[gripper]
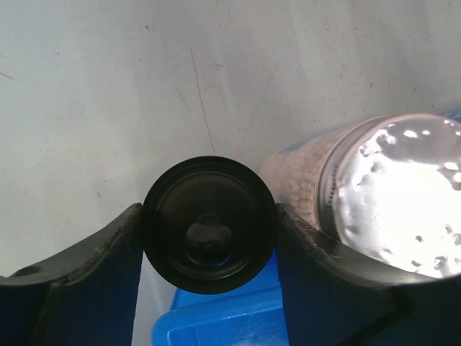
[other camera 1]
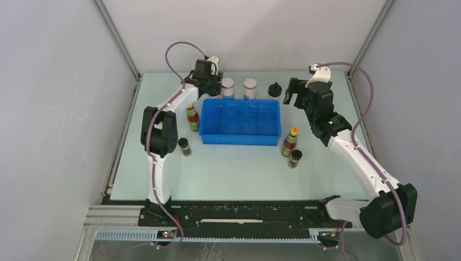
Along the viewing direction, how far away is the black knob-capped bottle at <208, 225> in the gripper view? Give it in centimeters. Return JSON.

{"result_cm": 13.1}

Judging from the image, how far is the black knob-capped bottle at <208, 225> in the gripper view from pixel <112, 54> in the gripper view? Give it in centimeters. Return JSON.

{"result_cm": 17.8}

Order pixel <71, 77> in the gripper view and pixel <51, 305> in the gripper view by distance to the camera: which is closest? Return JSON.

{"result": "pixel <51, 305> in the gripper view"}

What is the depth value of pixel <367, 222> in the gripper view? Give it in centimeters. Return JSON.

{"result_cm": 9.8}

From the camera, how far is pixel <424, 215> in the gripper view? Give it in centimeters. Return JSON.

{"result_cm": 9.9}

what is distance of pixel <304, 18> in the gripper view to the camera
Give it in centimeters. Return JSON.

{"result_cm": 24.8}

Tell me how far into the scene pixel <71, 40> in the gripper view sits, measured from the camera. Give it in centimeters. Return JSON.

{"result_cm": 23.5}

